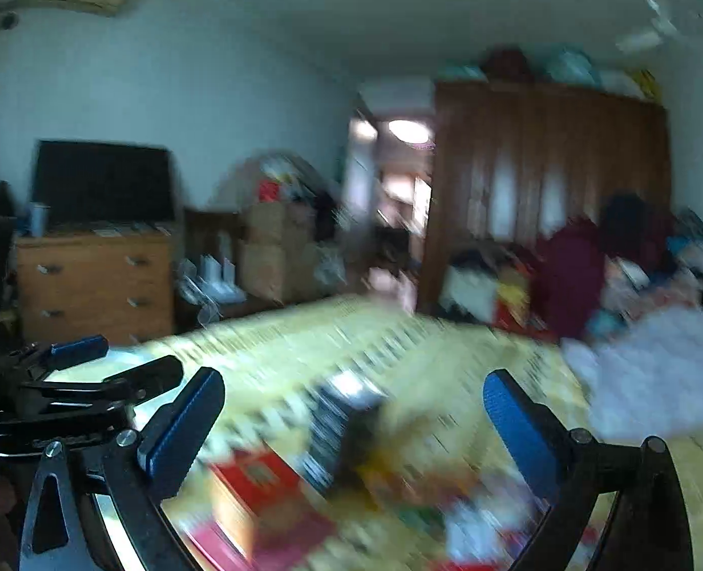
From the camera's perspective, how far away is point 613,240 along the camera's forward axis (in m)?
1.241

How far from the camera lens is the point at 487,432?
1.866 ft

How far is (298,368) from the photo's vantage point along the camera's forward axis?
0.780 m

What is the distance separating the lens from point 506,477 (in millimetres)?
371

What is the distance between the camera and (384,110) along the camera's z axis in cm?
260.4

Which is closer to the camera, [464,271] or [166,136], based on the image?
[166,136]

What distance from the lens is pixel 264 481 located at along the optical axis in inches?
9.76

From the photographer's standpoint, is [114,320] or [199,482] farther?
[114,320]

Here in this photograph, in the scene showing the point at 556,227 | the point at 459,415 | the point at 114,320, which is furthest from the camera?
the point at 556,227

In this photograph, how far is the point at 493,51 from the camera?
5.823 ft

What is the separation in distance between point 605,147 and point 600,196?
383 millimetres

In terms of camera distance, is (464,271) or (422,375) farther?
(464,271)

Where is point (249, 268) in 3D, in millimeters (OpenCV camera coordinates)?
(-634, -105, 1862)

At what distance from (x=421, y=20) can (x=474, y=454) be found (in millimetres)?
2567

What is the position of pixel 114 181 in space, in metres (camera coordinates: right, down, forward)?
(-1.153, -0.502, 1.115)

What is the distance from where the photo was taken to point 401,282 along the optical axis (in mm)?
4199

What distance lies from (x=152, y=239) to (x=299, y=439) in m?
1.114

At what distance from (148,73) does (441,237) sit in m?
2.238

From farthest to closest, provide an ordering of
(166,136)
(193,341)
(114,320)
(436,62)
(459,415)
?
(436,62), (166,136), (114,320), (193,341), (459,415)

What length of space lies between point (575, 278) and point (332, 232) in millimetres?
1732

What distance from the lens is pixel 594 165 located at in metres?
1.510

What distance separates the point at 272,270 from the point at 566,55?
2764mm

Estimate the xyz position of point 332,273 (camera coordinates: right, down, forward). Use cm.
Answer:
(-13.9, -8.8, 230.1)
